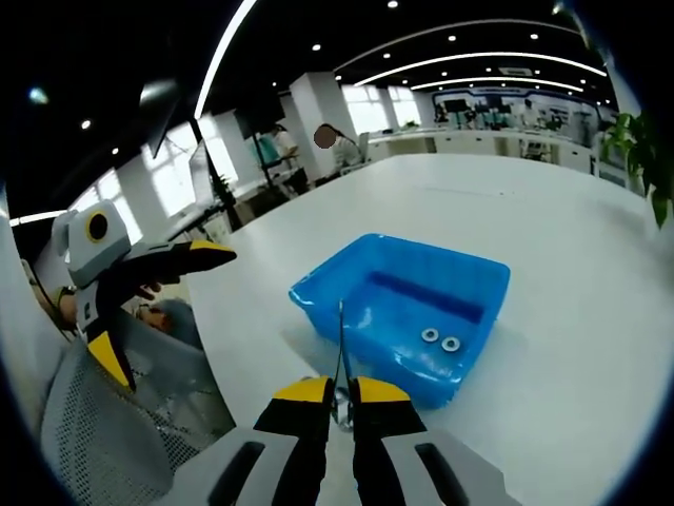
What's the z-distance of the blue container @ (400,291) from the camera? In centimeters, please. 23.6 cm
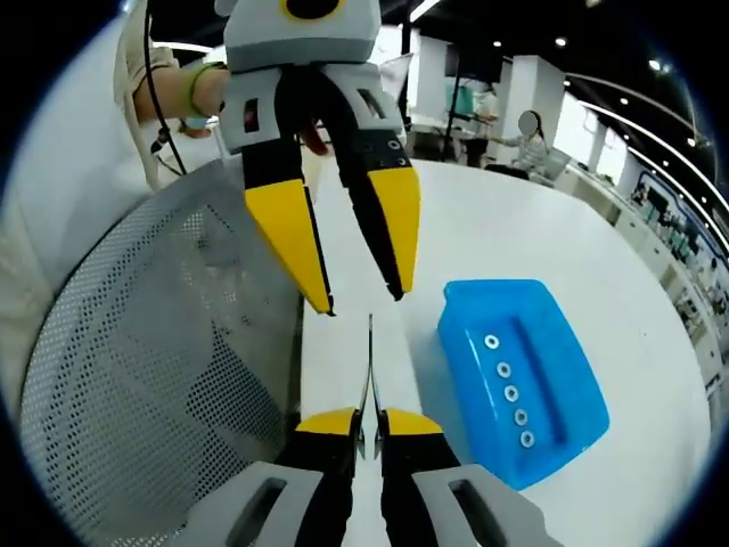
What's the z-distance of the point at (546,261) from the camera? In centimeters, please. 32.3 cm
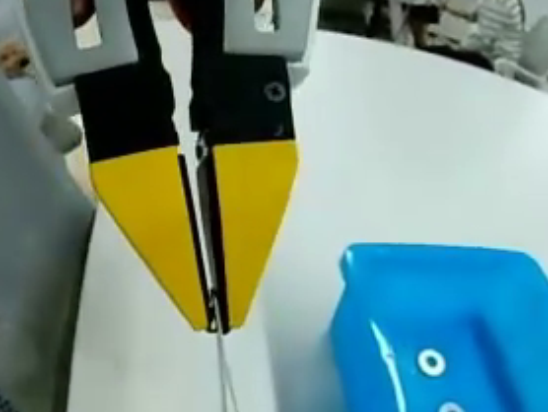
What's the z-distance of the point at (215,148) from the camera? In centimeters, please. 9.8 cm
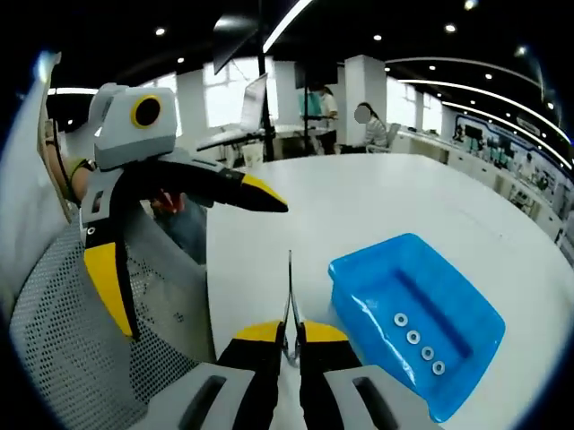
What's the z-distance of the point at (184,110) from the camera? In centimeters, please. 283.9 cm
